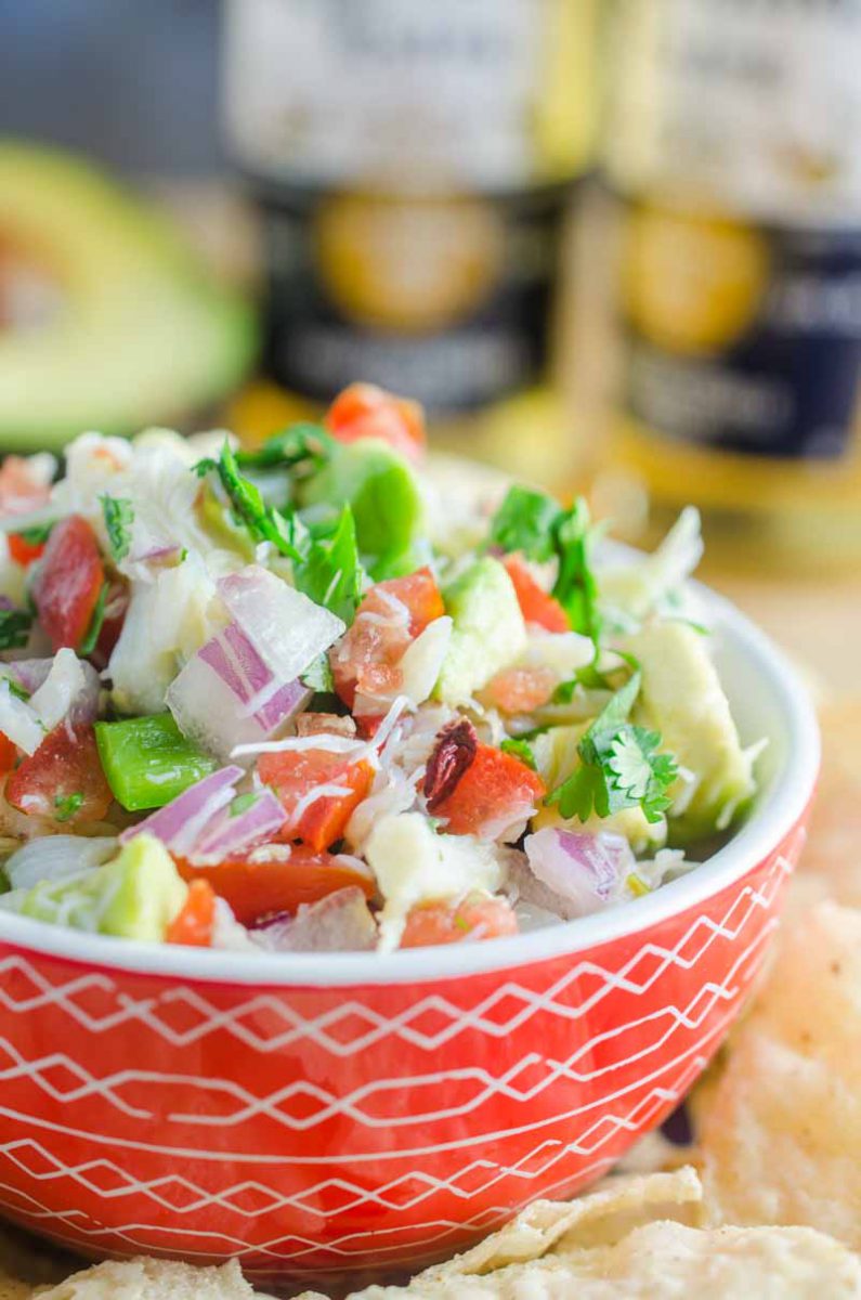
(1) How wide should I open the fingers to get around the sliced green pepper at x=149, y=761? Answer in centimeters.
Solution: about 1.3 centimetres
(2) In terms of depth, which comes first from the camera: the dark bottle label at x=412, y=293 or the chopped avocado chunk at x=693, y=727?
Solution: the chopped avocado chunk
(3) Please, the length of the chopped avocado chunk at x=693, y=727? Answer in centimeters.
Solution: about 2.5 centimetres
